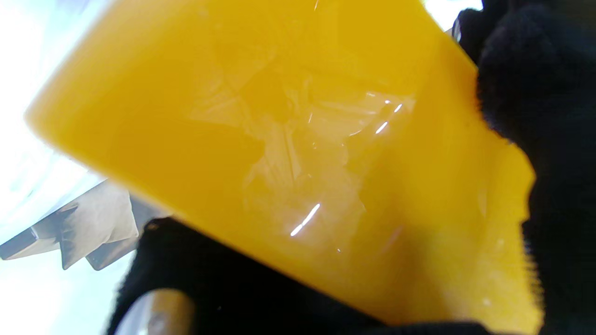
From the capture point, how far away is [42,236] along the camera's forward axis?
574 millimetres

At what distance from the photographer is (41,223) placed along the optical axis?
1.877 ft

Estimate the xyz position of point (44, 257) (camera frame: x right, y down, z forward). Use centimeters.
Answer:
(-58.1, 20.4, 57.4)

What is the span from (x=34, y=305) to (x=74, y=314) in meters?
0.094

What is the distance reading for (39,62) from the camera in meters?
0.178

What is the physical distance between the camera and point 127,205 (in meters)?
0.586

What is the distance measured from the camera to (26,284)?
22.42 inches

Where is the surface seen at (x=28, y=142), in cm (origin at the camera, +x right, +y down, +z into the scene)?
(-27.9, -2.7, 26.0)

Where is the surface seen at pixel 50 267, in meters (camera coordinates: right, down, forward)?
(-0.567, 0.227, 0.574)

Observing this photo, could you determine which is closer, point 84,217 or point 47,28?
point 47,28

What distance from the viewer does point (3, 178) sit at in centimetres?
29.7

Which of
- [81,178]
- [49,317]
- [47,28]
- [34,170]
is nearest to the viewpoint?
[47,28]

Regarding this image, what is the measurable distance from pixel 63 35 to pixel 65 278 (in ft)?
2.128

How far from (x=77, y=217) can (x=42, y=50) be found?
55.9 centimetres

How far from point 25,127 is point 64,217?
1.527 feet

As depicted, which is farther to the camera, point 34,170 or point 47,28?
point 34,170

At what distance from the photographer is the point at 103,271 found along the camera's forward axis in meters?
0.580

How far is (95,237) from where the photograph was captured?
1.906 feet

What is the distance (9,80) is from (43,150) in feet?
0.506

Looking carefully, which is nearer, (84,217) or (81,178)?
(81,178)

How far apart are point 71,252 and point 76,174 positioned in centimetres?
27.4

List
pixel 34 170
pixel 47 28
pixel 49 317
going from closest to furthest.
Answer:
pixel 47 28
pixel 34 170
pixel 49 317

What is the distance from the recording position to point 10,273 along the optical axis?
568 millimetres
